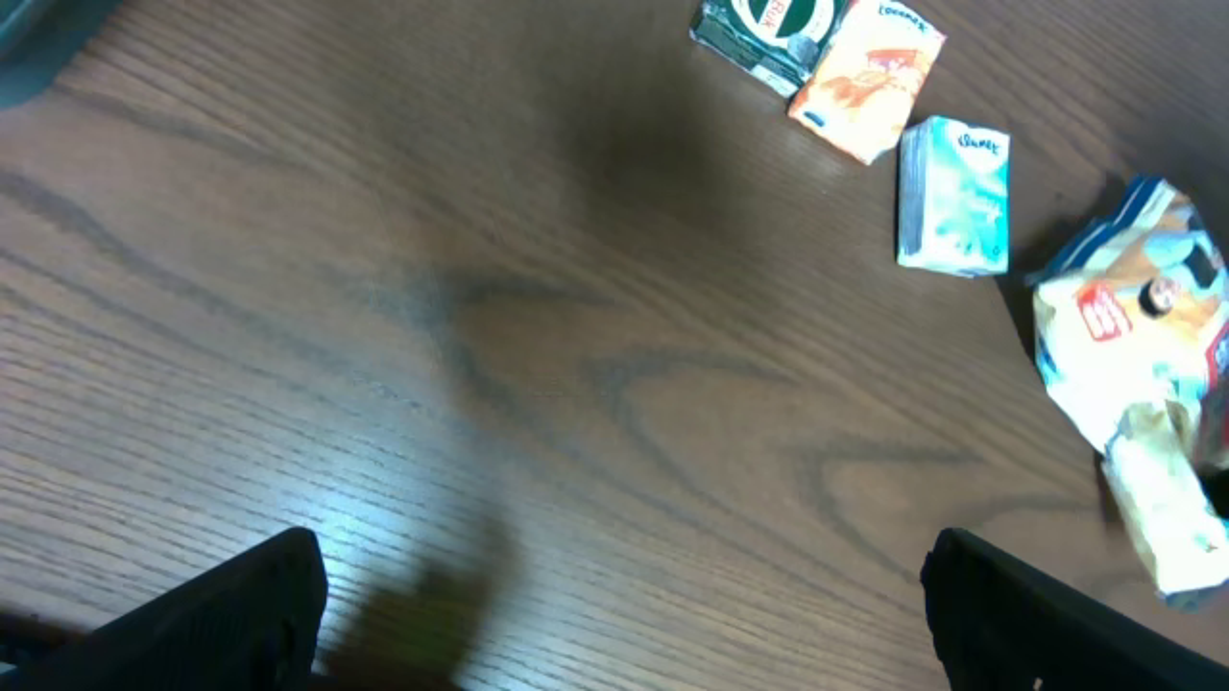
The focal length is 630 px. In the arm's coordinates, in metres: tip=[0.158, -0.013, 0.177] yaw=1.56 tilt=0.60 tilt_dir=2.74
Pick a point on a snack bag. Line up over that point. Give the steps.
Snack bag: at (855, 98)
Going straight down, the gripper lands at: (511, 461)
Gap right in the picture ≈ 0.158 m
Gap up in the picture ≈ 0.174 m
Picture right, in the arm's axes = (cos(yaw), sin(yaw)) = (cos(1.56), sin(1.56)) = (0.011, 1.000)
Picture up, in the arm's axes = (-sin(yaw), cos(yaw)) = (-1.000, 0.011)
Move = gap right · picture right + gap up · picture up = 0.158 · (0.011, 1.000) + 0.174 · (-1.000, 0.011) = (-0.172, 0.160) m
New position = tip + move = (0.158, -0.013) + (-0.172, 0.160) = (-0.014, 0.147) m
Distance to move = √((-0.172)² + 0.160²) = 0.235 m
Lined up before moving (within 0.02 m)? 0.235 ≥ 0.02, so no
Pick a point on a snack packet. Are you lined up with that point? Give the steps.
Snack packet: at (1133, 290)
Going straight down, the gripper lands at: (511, 461)
Gap right in the picture ≈ 0.319 m
Gap up in the picture ≈ 0.086 m
Picture right, in the arm's axes = (cos(yaw), sin(yaw)) = (cos(1.56), sin(1.56)) = (0.011, 1.000)
Picture up, in the arm's axes = (-sin(yaw), cos(yaw)) = (-1.000, 0.011)
Move = gap right · picture right + gap up · picture up = 0.319 · (0.011, 1.000) + 0.086 · (-1.000, 0.011) = (-0.082, 0.320) m
New position = tip + move = (0.158, -0.013) + (-0.082, 0.320) = (0.076, 0.307) m
Distance to move = √((-0.082)² + 0.320²) = 0.330 m
Lined up (within 0.02 m)? 0.330 ≥ 0.02, so no
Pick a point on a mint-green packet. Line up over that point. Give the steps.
Mint-green packet: at (771, 35)
Going straight down, the gripper lands at: (511, 461)
Gap right in the picture ≈ 0.113 m
Gap up in the picture ≈ 0.197 m
Picture right, in the arm's axes = (cos(yaw), sin(yaw)) = (cos(1.56), sin(1.56)) = (0.011, 1.000)
Picture up, in the arm's axes = (-sin(yaw), cos(yaw)) = (-1.000, 0.011)
Move = gap right · picture right + gap up · picture up = 0.113 · (0.011, 1.000) + 0.197 · (-1.000, 0.011) = (-0.196, 0.115) m
New position = tip + move = (0.158, -0.013) + (-0.196, 0.115) = (-0.038, 0.102) m
Distance to move = √((-0.196)² + 0.115²) = 0.227 m
Lined up before moving (within 0.02 m)? 0.227 ≥ 0.02, so no
